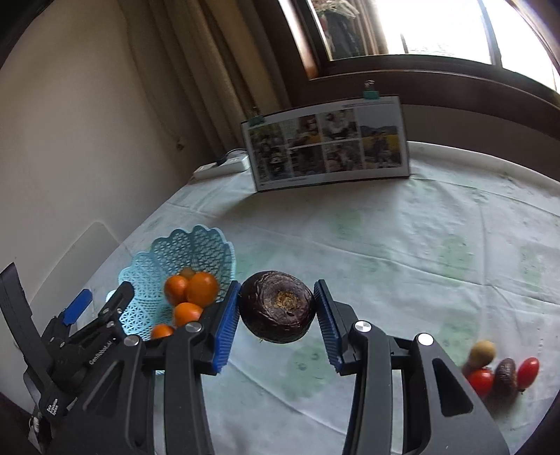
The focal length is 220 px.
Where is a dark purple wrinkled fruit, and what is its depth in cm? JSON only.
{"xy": [276, 306], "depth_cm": 9.8}
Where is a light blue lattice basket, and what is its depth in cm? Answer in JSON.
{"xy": [209, 248], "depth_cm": 27.9}
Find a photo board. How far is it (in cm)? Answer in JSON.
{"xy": [329, 145], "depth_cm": 34.4}
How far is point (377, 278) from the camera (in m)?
0.206
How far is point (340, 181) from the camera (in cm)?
36.4
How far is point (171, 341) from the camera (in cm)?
6.2
